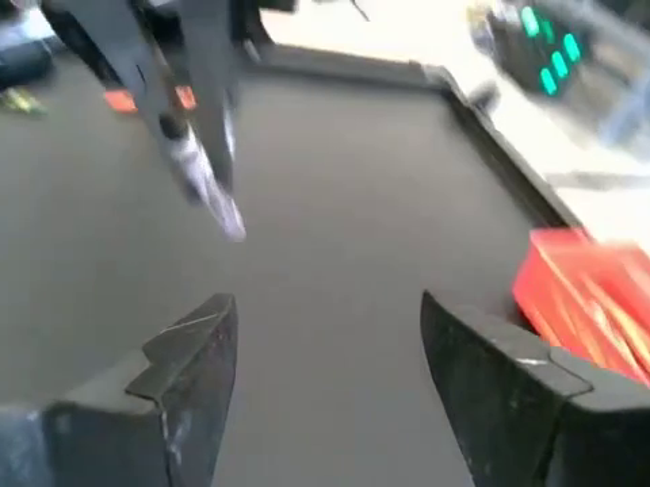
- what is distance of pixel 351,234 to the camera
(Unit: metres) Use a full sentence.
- The z-distance from the camera to pixel 351,234 is 0.383 meters.
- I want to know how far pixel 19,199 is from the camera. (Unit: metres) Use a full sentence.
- The depth at pixel 19,199 is 0.307 meters.
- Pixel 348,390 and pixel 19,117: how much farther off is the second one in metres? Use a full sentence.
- The depth of pixel 19,117 minus the depth of pixel 348,390 comes out to 0.088 meters.
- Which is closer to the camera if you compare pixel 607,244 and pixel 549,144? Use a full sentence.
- Of pixel 607,244 and pixel 549,144, the lower depth value goes to pixel 607,244.
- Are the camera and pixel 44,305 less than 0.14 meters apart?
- no
